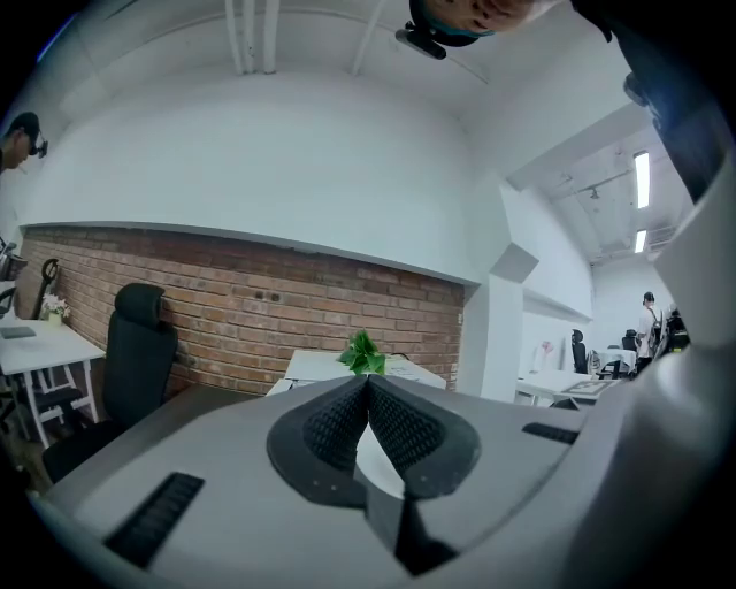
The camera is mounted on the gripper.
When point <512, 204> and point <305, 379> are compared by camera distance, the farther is point <512, 204>.
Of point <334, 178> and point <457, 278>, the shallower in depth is point <334, 178>.
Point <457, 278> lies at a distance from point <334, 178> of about 770 mm.
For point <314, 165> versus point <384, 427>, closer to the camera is point <384, 427>.
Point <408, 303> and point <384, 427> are 810 mm apart.
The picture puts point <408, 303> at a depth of 868 mm.
